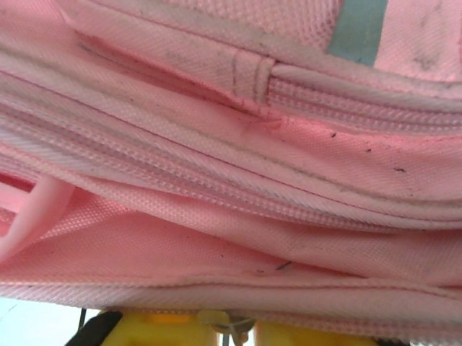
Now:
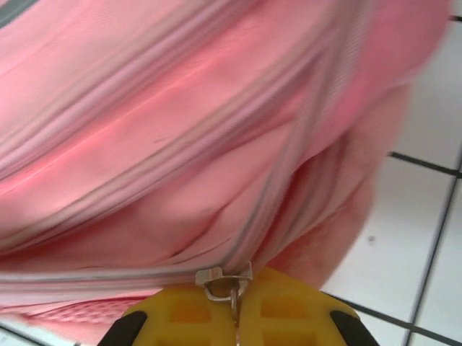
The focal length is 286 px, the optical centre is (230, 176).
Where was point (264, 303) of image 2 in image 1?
on the gripper
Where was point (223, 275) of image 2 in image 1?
on the gripper
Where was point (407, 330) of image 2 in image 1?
out of view
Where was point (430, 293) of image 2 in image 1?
out of view
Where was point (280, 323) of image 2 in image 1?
on the gripper
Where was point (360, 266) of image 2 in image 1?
out of view
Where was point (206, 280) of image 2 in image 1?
on the gripper
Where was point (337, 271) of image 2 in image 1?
out of view
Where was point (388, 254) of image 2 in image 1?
out of view
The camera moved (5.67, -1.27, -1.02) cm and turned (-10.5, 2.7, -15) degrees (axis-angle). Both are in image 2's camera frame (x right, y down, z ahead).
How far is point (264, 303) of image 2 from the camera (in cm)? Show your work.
In image 1: it moves with the camera, so can't triangulate
Depth by eye ~ 7.0 cm
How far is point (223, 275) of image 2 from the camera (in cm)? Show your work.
In image 1: it moves with the camera, so can't triangulate
Depth by eye ~ 8.2 cm
